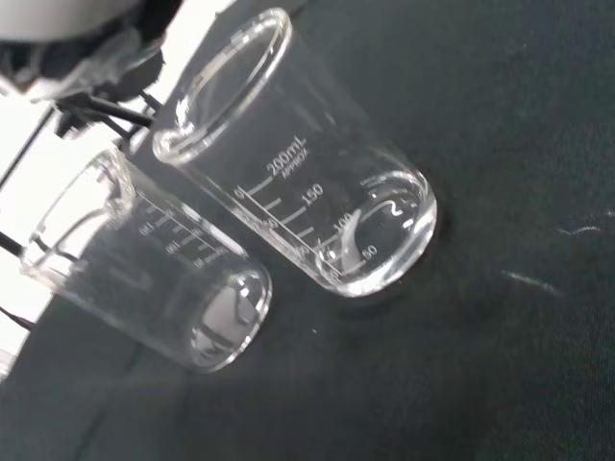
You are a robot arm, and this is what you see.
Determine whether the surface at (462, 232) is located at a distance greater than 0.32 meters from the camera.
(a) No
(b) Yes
(a) No
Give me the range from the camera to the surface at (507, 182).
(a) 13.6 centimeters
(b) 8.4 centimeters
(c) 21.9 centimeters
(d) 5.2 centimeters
(c) 21.9 centimeters
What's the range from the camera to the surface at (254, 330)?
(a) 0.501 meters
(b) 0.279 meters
(b) 0.279 meters
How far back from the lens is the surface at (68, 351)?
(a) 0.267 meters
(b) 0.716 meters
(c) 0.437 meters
(c) 0.437 meters
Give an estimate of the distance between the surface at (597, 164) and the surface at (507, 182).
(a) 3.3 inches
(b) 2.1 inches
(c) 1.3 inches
(c) 1.3 inches
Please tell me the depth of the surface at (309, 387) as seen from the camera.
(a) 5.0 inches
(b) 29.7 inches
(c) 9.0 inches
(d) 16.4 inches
(c) 9.0 inches
